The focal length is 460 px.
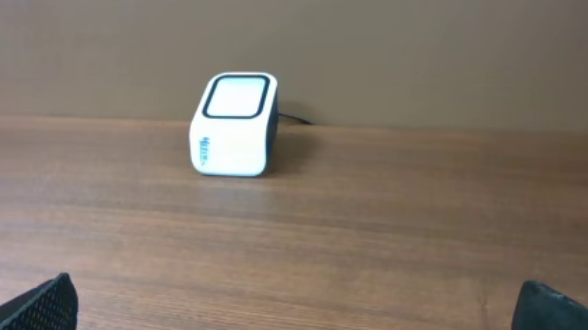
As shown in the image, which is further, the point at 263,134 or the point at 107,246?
the point at 263,134

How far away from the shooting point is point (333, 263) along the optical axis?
38.8 cm

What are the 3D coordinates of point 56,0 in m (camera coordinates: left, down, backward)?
(0.338, -0.235, -0.631)

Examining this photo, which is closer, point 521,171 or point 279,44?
point 521,171

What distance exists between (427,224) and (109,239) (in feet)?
0.984

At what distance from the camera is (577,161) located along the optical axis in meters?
0.518

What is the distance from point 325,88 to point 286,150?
109 millimetres

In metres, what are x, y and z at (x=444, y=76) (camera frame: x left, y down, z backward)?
(-0.195, -0.116, -0.581)

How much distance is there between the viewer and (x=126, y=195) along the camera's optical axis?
50.5cm

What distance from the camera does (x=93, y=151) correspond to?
60.5 centimetres

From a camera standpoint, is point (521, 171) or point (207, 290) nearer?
point (207, 290)

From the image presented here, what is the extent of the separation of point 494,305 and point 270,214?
0.705 ft

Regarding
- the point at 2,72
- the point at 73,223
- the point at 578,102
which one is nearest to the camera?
the point at 73,223

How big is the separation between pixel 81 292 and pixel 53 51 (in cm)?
44.9

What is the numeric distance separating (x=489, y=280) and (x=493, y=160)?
21.0 centimetres

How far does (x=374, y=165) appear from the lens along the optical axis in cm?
53.5

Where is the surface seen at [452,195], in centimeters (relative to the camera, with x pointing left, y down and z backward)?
(-16.5, 3.1, -47.3)

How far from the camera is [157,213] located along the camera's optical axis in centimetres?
46.8

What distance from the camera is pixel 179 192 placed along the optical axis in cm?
50.2

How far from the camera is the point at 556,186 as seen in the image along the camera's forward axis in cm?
47.7

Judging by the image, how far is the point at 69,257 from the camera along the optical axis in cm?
41.1

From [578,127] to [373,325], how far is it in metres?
0.433

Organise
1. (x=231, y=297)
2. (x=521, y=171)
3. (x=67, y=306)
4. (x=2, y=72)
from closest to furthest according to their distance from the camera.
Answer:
(x=67, y=306) < (x=231, y=297) < (x=521, y=171) < (x=2, y=72)
